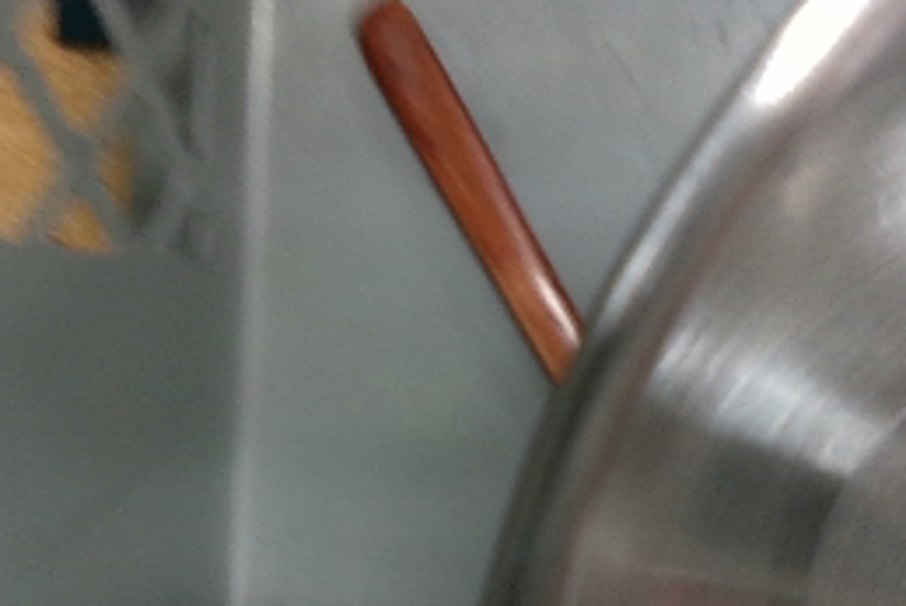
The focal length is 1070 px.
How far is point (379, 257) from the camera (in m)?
0.213
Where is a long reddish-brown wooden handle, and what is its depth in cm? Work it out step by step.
Position in the image: (411, 71)
Edges: (448, 201), (500, 172)
Span in pixels = √((500 − 448)² + (201 − 172)²) = 60 px
Physical span ≈ 1.1 cm
Depth = focal length × physical span ÷ span in pixels = 1070 × 1.1 ÷ 60 = 19.6 cm
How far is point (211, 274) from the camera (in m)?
0.211
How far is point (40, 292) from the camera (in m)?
0.164
